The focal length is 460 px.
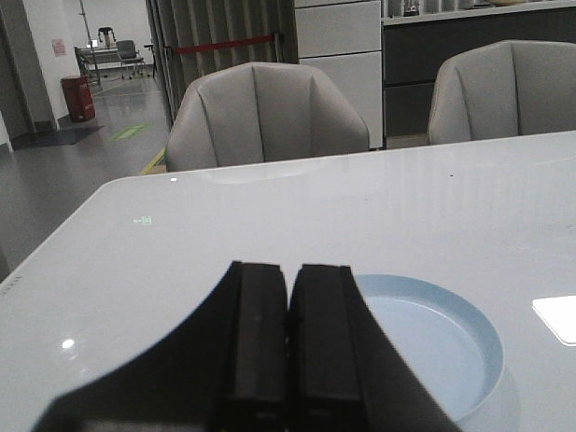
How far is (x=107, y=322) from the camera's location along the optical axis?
0.463 m

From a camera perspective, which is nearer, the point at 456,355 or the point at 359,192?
the point at 456,355

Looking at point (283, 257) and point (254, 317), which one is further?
point (283, 257)

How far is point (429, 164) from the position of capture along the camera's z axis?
80.7cm

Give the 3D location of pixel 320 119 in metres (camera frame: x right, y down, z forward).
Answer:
(0.080, -0.236, 1.112)

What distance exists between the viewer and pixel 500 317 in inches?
15.95

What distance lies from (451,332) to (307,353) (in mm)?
348

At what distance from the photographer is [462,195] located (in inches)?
26.16

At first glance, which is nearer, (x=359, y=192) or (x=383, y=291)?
(x=383, y=291)

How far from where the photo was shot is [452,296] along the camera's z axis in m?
0.416

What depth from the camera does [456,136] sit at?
3.313 feet

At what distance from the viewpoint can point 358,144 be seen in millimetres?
1068

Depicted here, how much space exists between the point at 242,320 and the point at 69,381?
14.27 inches

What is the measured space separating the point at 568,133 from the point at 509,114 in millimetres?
188

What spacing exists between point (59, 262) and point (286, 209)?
31.3cm

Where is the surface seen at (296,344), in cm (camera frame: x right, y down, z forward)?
(0.2, 2.4, 8.8)

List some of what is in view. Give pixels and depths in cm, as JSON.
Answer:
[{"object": "plate", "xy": [457, 317], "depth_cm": 40.8}]

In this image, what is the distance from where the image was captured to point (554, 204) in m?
0.602
